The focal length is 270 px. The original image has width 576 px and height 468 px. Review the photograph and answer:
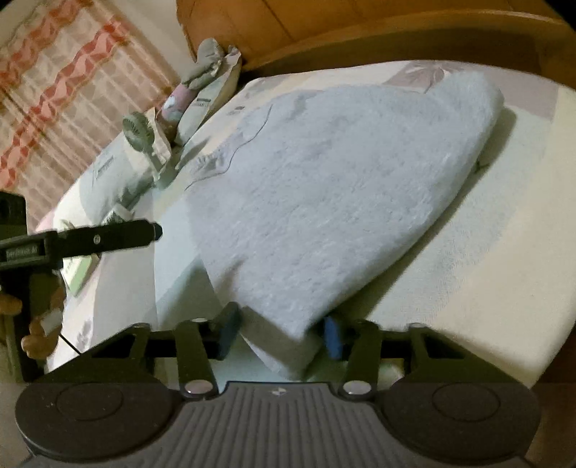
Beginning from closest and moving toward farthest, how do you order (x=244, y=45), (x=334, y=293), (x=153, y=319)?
(x=334, y=293) < (x=153, y=319) < (x=244, y=45)

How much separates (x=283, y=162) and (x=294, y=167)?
20 mm

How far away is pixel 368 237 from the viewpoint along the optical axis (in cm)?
14.4

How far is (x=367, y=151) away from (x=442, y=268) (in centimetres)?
9.7

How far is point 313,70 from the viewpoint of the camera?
0.51 metres

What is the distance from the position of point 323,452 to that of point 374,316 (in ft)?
0.38

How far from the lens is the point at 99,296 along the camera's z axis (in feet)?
1.67

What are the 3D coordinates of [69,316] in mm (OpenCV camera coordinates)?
(-678, 215, 643)

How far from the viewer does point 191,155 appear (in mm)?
630

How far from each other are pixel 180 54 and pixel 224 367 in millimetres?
2627

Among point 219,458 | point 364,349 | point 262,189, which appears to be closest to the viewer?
point 219,458

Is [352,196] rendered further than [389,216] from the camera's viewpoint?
Yes

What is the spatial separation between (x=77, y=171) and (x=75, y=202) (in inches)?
68.12

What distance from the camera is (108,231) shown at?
5.64 inches

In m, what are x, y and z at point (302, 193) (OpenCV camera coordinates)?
(0.015, -0.041, 0.196)

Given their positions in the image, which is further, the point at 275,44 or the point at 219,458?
the point at 275,44

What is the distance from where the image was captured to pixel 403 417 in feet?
0.15

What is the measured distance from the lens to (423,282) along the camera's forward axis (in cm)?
14.0

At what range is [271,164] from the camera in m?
0.25

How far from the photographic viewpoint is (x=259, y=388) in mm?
59

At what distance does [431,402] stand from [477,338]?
3.49 inches

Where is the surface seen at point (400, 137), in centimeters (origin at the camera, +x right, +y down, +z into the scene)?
(8.3, -7.8, 16.4)
